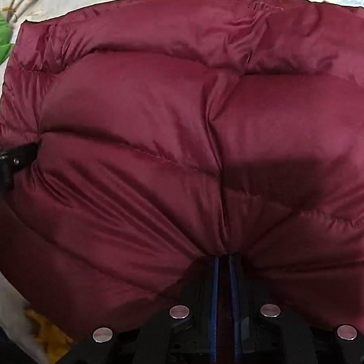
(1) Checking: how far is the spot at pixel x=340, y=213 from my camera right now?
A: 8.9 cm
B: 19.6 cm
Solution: A: 8.9 cm
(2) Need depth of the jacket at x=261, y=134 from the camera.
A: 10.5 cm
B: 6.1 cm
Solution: A: 10.5 cm
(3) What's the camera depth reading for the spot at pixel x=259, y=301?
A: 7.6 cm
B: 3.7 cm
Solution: A: 7.6 cm
